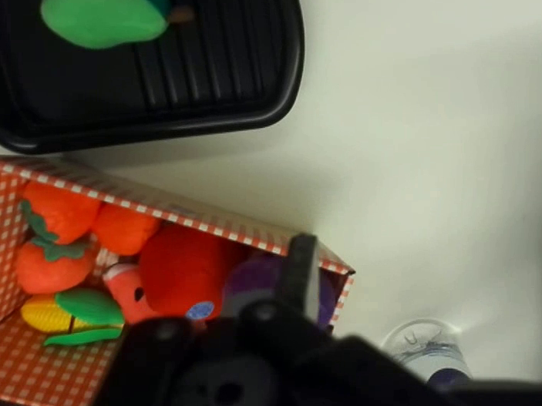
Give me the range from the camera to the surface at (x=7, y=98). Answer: Along the camera's viewing axis, the surface at (x=7, y=98) is 46.4 centimetres out.
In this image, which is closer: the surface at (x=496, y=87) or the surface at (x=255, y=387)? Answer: Between the surface at (x=496, y=87) and the surface at (x=255, y=387), the lens is nearest to the surface at (x=255, y=387).
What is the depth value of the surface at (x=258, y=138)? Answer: The camera is separated from the surface at (x=258, y=138) by 48.1 centimetres.
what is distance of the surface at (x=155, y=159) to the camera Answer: The camera depth at the surface at (x=155, y=159) is 49.0 centimetres.
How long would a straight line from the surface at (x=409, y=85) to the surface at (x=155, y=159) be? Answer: Measured point to point, the surface at (x=409, y=85) and the surface at (x=155, y=159) are 22.1 centimetres apart.
